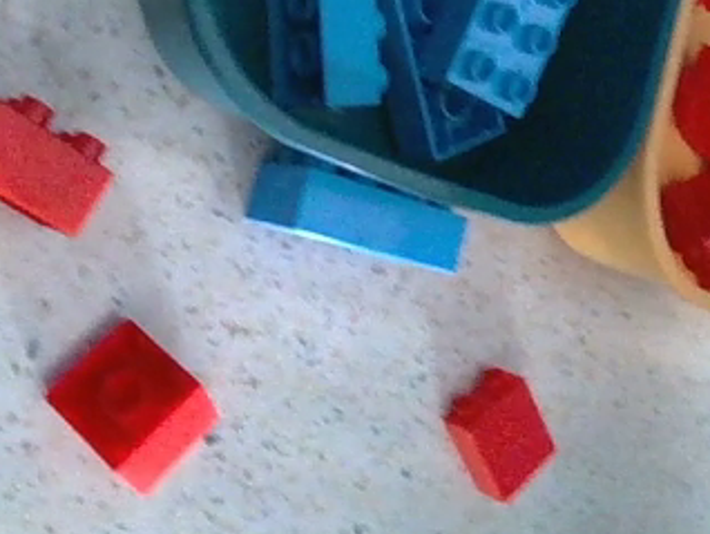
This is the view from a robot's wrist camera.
Suppose the image is rotated so its left edge becomes the top edge. Would the blue studded plastic brick seen at (x=512, y=1) be above or below the small red plastic studded brick seen at (x=130, y=398)?
Options: below | above
-> below
If the image were flipped vertically, which would be further left, the small red plastic studded brick seen at (x=130, y=398) or the blue studded plastic brick seen at (x=512, y=1)?
Options: the small red plastic studded brick | the blue studded plastic brick
-> the small red plastic studded brick
